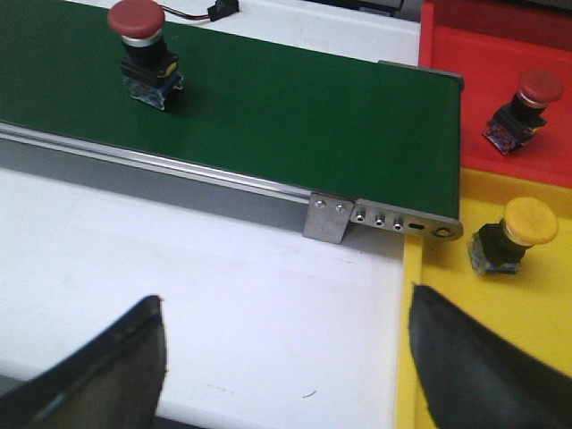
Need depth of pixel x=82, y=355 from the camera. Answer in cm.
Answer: 8.4 cm
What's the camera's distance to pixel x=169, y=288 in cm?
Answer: 35.2 cm
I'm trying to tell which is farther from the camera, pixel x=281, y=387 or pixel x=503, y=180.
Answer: pixel x=503, y=180
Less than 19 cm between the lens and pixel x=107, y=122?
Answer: no
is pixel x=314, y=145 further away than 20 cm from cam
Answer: yes
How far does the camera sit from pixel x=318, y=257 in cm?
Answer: 37.3 cm
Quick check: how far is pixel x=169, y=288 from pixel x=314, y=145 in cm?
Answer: 16.2 cm
